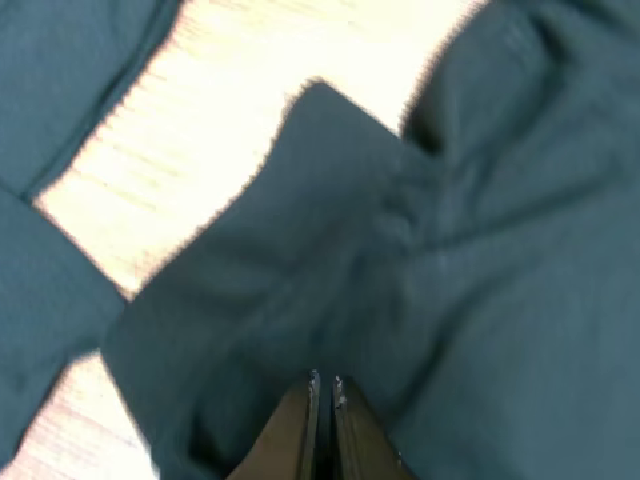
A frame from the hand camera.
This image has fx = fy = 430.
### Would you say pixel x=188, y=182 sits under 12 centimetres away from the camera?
no

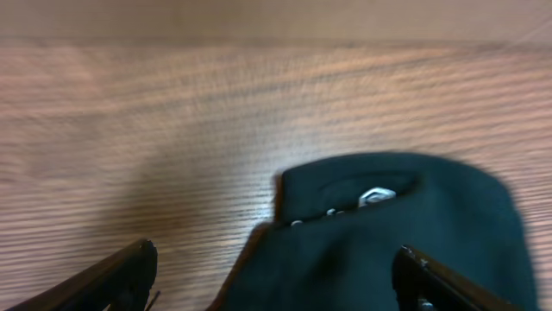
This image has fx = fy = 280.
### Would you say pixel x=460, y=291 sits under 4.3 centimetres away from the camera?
no

